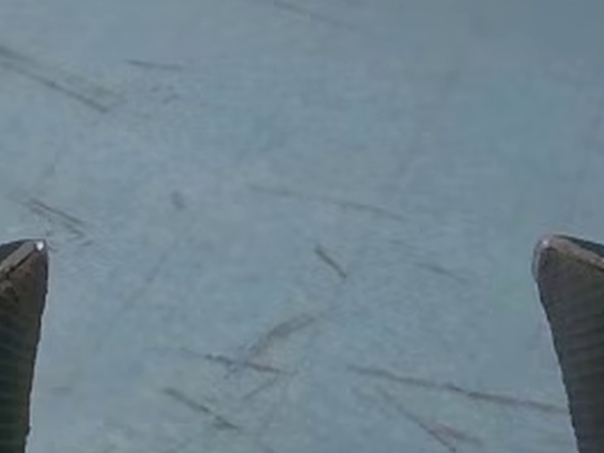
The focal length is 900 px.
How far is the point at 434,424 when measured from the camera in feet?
0.544

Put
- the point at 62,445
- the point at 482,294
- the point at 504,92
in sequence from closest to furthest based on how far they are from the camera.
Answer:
the point at 62,445
the point at 482,294
the point at 504,92

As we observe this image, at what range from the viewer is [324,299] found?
0.604 ft

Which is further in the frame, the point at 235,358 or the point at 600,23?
the point at 600,23

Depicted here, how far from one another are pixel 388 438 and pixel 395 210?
0.058m

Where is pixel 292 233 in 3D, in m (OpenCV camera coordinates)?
(-0.002, 0.001, 0.197)

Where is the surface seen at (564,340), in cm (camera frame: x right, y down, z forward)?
(2.9, 1.3, 10.7)

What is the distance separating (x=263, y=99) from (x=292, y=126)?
14mm

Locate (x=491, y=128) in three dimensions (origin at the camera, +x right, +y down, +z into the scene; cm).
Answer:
(4.6, -2.4, 23.0)

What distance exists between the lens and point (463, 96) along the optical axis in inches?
9.39

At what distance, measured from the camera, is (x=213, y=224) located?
0.197 m

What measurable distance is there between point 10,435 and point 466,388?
103 millimetres

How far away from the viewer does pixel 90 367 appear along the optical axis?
6.54 inches

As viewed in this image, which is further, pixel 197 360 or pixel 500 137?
pixel 500 137

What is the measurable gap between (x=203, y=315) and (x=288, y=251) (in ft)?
0.083

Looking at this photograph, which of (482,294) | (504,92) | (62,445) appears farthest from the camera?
(504,92)

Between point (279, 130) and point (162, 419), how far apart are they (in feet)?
0.290

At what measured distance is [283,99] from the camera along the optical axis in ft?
0.765

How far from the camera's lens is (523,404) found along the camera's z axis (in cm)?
17.0

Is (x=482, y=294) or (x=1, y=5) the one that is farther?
(x=1, y=5)

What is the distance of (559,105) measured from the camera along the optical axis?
23.9cm

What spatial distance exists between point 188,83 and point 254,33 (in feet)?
0.104

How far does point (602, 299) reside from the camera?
0.096 m
